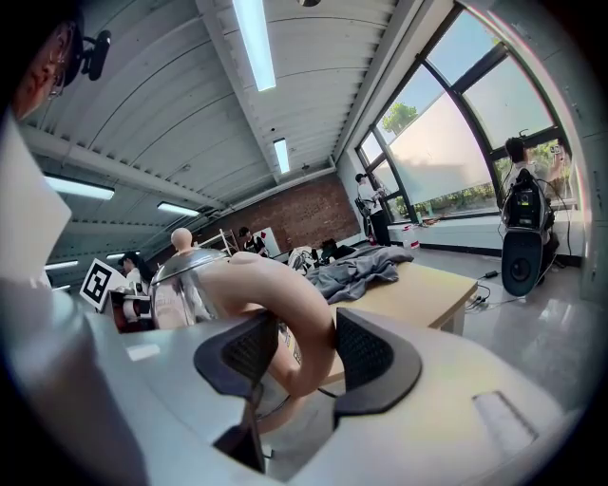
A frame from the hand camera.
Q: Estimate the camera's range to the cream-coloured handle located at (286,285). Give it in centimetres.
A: The depth is 8.5 cm.
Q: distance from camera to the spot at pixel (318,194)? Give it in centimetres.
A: I'd estimate 424.9 cm.
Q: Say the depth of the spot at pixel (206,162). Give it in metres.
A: That's 2.094 m.
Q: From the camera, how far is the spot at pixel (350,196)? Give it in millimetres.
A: Roughly 4137 mm from the viewpoint.
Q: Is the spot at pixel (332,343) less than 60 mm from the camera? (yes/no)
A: No.
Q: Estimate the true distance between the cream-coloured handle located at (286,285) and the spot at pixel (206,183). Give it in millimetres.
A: 3631 mm
